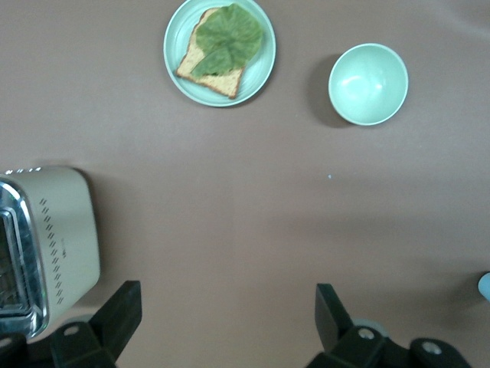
The off-center distance of the toaster @ column 50, row 264 from the gripper centerline is 28.6 cm left.
Along the tool axis, the toaster @ column 50, row 264 sits beyond the tool tip by 27.1 cm.
